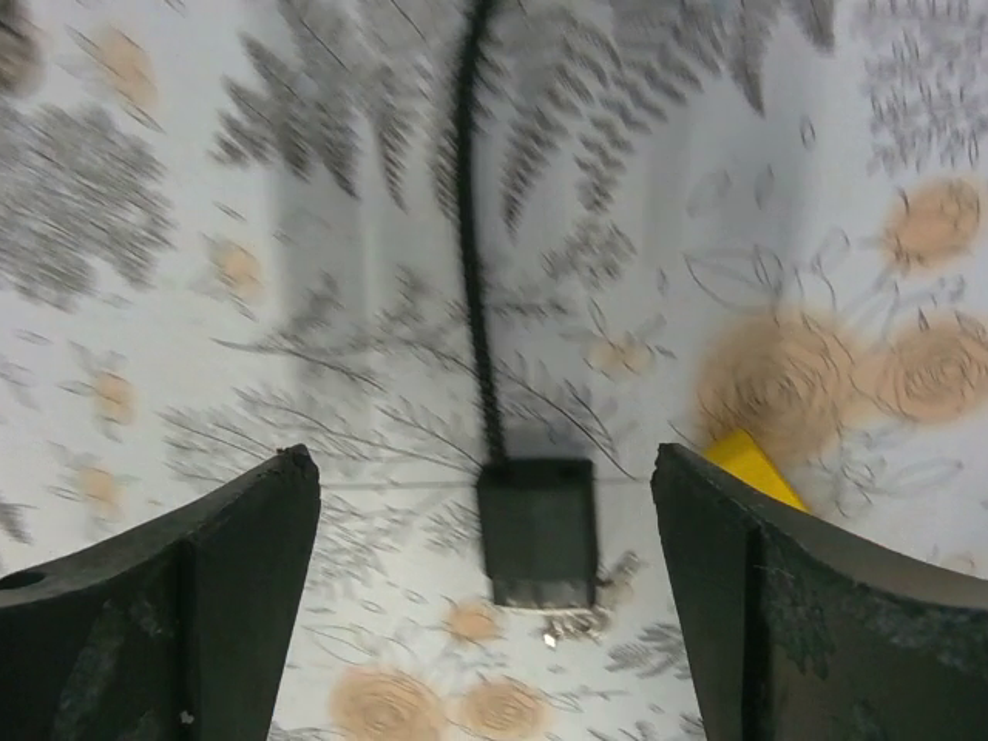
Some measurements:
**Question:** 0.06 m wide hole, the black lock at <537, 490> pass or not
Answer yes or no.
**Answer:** yes

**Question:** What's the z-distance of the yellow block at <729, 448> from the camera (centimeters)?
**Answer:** 18.2 cm

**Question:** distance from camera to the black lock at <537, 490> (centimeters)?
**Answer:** 18.1 cm

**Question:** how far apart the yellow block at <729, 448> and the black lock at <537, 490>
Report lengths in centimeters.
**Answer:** 5.3 cm

